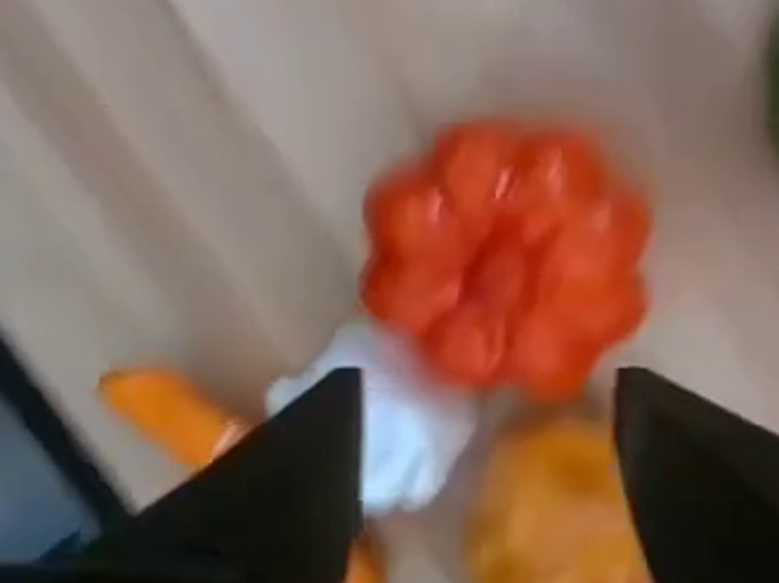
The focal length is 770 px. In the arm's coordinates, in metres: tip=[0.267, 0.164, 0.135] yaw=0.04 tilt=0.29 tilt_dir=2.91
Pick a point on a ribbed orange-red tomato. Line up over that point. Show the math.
Ribbed orange-red tomato: pixel (508, 260)
Where the gripper would land: (575, 257)
Offset right in the image ≈ -0.016 m
Offset up in the image ≈ -0.001 m
Image right, in the arm's axes = (cos(yaw), sin(yaw)) = (cos(0.04), sin(0.04)) = (0.999, 0.040)
Image up, in the arm's axes = (-sin(yaw), cos(yaw)) = (-0.040, 0.999)
Move = offset right × image right + offset up × image up = -0.016 × (0.999, 0.040) + (-0.001) × (-0.040, 0.999) = (-0.016, -0.002) m
New position = tip + move = (0.267, 0.164) + (-0.016, -0.002) = (0.251, 0.162) m
Length of the move = √((-0.016)² + (-0.002)²) = 0.016 m
Lined up already (within 0.02 m)? 0.016 < 0.02, so yes
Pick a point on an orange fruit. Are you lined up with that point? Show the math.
Orange fruit: pixel (563, 553)
Where the gripper would land: (575, 257)
Offset right in the image ≈ 0.002 m
Offset up in the image ≈ -0.085 m
Image right, in the arm's axes = (cos(yaw), sin(yaw)) = (cos(0.04), sin(0.04)) = (0.999, 0.040)
Image up, in the arm's axes = (-sin(yaw), cos(yaw)) = (-0.040, 0.999)
Move = offset right × image right + offset up × image up = 0.002 × (0.999, 0.040) + (-0.085) × (-0.040, 0.999) = (0.005, -0.085) m
New position = tip + move = (0.267, 0.164) + (0.005, -0.085) = (0.272, 0.079) m
Length of the move = √(0.005² + (-0.085)²) = 0.085 m
Lined up (within 0.02 m)? 0.085 ≥ 0.02, so no
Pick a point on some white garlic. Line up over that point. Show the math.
White garlic: pixel (395, 426)
Where the gripper would land: (575, 257)
Offset right in the image ≈ -0.049 m
Offset up in the image ≈ -0.056 m
Image right, in the arm's axes = (cos(yaw), sin(yaw)) = (cos(0.04), sin(0.04)) = (0.999, 0.040)
Image up, in the arm's axes = (-sin(yaw), cos(yaw)) = (-0.040, 0.999)
Move = offset right × image right + offset up × image up = -0.049 × (0.999, 0.040) + (-0.056) × (-0.040, 0.999) = (-0.047, -0.058) m
New position = tip + move = (0.267, 0.164) + (-0.047, -0.058) = (0.220, 0.106) m
Length of the move = √((-0.047)² + (-0.058)²) = 0.075 m
Lined up already (within 0.02 m)? 0.075 ≥ 0.02, so no
